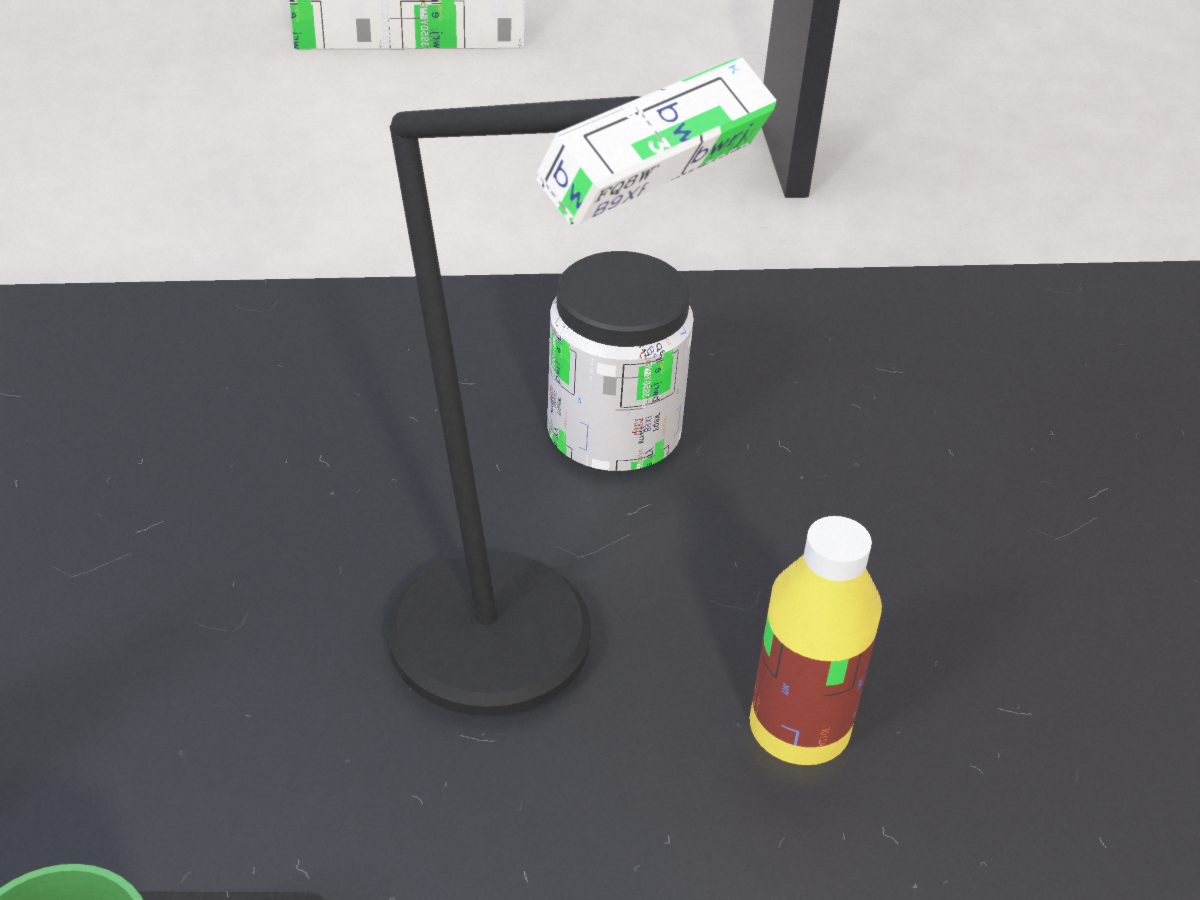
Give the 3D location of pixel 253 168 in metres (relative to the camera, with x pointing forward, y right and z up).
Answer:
(2.327, -0.522, 0.424)

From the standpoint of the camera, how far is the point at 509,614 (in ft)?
2.771

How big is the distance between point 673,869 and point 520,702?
0.119m

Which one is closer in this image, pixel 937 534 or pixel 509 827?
pixel 509 827

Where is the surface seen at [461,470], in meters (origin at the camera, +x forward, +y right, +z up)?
(0.782, -0.070, -0.010)

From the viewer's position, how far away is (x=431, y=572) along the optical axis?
2.838 feet

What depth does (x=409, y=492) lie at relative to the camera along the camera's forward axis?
0.937 metres

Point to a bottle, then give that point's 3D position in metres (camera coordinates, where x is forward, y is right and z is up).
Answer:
(817, 646), at (0.739, 0.104, -0.094)

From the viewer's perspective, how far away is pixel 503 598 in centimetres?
85.3

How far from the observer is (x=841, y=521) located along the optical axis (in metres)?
0.735

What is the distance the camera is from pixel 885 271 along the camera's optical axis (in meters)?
1.131

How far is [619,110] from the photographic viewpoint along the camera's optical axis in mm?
538

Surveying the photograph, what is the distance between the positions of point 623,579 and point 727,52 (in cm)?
193.8

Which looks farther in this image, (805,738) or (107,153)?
(107,153)

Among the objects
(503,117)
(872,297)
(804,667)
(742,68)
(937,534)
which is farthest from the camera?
(872,297)

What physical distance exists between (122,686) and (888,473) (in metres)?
0.473

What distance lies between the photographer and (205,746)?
0.793 metres

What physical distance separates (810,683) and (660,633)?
0.127 m
